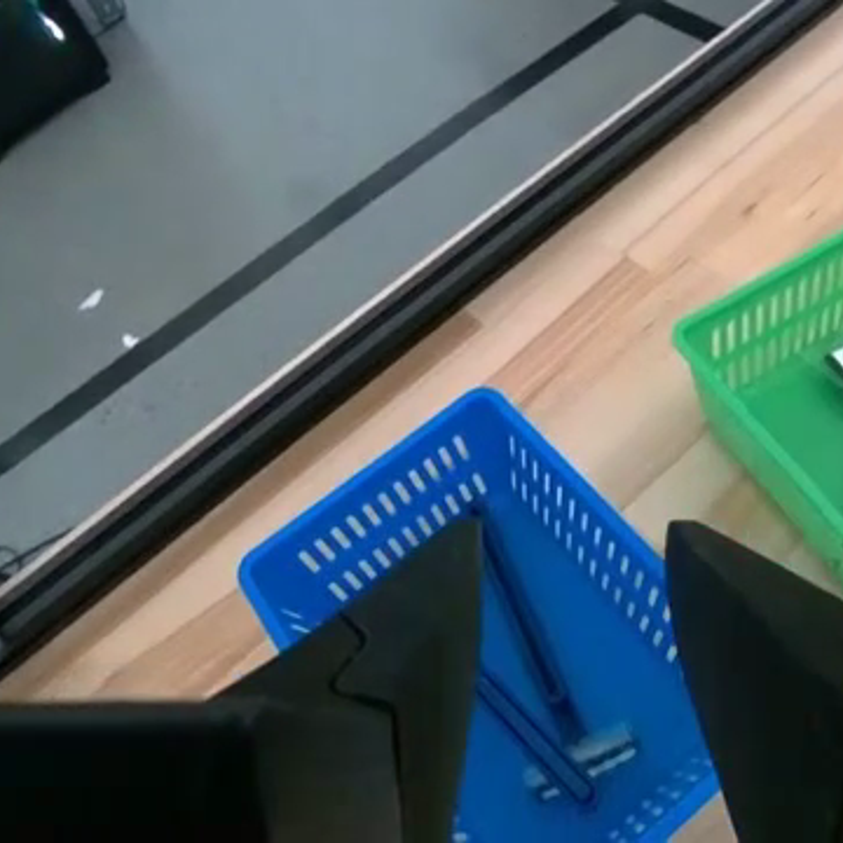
**Should the gripper translate right or left in the image frame to increase separation from the blue basket at column 474, row 457?**
right

**Along the gripper's pointing axis, does a displacement of 3 inches bring the fingertips beyond the plane level with the blue basket at column 474, row 457? Yes or no?**
No

